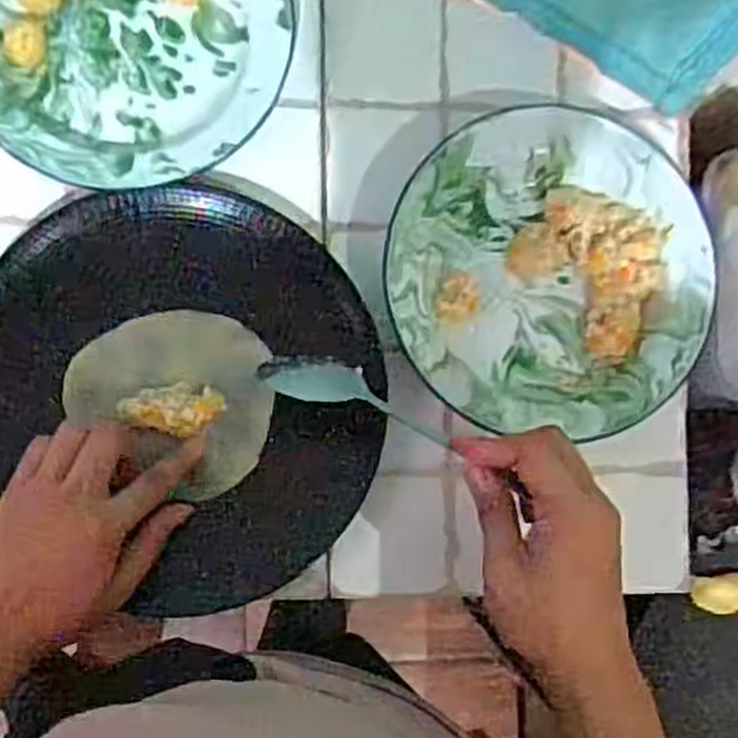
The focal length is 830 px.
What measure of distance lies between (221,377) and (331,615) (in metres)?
0.170

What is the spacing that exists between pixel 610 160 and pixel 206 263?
0.900 ft

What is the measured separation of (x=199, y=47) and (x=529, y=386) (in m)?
0.314

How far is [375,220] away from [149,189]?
0.151 meters

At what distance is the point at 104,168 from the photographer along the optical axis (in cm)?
53.3

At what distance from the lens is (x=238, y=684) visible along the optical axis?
0.428m

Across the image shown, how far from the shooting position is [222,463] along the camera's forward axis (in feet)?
1.699

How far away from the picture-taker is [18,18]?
56.0 cm

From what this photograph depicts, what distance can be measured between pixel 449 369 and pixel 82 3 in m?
0.337

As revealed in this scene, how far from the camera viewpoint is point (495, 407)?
556 mm

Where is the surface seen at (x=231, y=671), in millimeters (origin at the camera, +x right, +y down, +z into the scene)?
(-75, 168, 434)

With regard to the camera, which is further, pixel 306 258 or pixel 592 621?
pixel 306 258

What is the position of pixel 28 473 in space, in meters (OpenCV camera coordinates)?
(-0.197, 0.061, 0.461)

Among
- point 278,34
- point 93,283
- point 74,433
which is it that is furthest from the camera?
point 278,34

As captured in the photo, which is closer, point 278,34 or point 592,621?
point 592,621

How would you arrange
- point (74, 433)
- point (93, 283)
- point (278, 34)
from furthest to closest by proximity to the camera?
point (278, 34) > point (93, 283) > point (74, 433)

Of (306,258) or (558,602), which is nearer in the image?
(558,602)

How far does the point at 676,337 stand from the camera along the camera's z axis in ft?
1.916

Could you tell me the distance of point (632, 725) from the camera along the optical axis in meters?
0.417

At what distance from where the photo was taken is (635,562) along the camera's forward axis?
587mm

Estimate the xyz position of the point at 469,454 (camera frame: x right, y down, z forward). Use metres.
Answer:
(0.055, 0.051, 0.473)

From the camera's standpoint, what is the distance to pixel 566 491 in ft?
1.475

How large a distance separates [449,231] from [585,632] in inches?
11.07
